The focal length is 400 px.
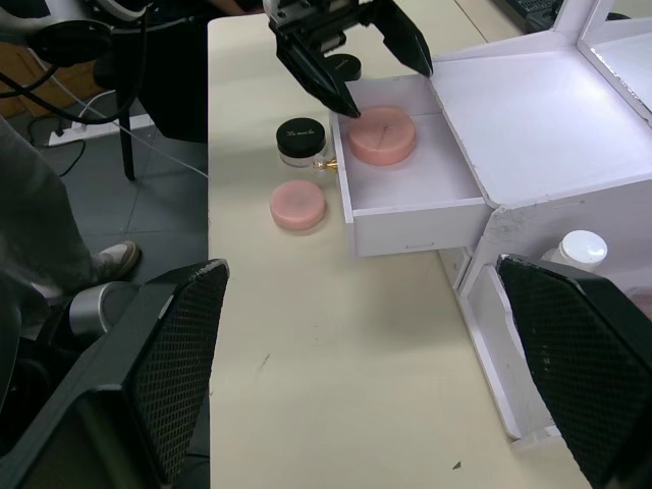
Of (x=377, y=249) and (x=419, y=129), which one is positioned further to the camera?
(x=419, y=129)

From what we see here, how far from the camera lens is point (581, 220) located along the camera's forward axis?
24.4 centimetres

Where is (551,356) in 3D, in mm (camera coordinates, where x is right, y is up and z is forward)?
(46, -24, 81)

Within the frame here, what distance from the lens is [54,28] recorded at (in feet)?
1.019

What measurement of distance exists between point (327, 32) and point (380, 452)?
0.299 metres

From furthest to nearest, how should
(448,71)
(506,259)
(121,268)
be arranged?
(121,268), (448,71), (506,259)

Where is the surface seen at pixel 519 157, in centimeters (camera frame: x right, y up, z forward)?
(12.2, 5.3, 25.0)

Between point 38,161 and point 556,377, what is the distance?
0.965 m

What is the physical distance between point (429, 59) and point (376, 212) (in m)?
0.139

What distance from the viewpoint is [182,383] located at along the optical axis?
2.83 inches

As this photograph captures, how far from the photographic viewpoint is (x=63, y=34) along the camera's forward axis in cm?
31.8

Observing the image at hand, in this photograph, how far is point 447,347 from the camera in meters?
0.304

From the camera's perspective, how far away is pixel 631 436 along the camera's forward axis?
0.061 m

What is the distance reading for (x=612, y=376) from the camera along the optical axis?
63 mm

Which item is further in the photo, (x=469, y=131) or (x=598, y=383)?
(x=469, y=131)

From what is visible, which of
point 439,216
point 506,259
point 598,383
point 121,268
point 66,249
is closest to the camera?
point 598,383

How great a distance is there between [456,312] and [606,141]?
0.517 feet

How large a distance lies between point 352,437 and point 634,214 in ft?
0.764

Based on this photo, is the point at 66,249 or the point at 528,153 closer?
the point at 528,153

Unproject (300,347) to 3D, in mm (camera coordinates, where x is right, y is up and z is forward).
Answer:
(-20, -82, 307)

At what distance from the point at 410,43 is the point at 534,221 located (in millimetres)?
158

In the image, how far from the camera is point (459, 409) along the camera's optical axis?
10.99 inches

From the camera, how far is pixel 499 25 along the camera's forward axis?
0.560 metres
